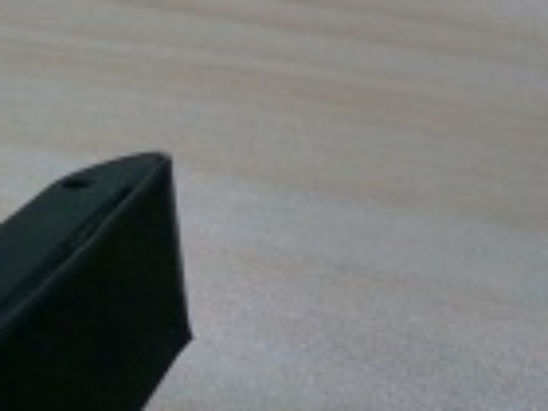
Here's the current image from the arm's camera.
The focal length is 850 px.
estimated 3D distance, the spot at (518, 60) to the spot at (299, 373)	0.06 m
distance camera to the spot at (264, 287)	0.13 m
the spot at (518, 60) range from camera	0.14 m
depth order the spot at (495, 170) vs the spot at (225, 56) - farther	The spot at (225, 56)
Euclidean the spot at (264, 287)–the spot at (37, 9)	0.08 m
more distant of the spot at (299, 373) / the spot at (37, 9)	The spot at (37, 9)
